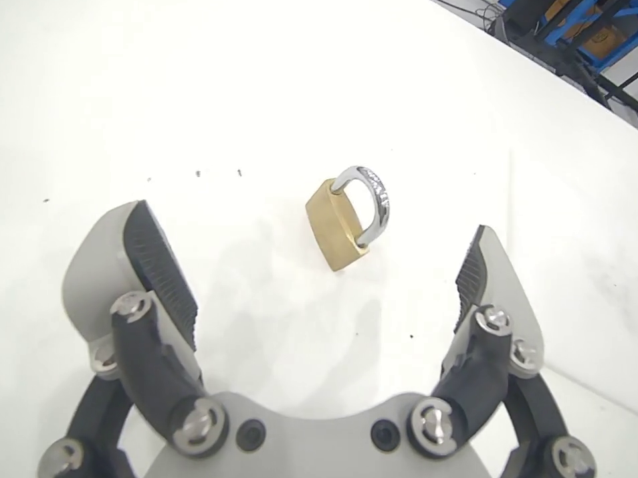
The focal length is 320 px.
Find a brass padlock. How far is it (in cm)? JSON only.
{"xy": [332, 232], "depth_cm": 17.6}
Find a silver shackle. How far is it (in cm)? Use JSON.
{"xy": [376, 195], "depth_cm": 14.4}
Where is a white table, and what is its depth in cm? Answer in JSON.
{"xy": [110, 29], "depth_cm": 19.9}
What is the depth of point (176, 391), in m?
0.068
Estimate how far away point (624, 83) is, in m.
2.572
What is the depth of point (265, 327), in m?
0.163
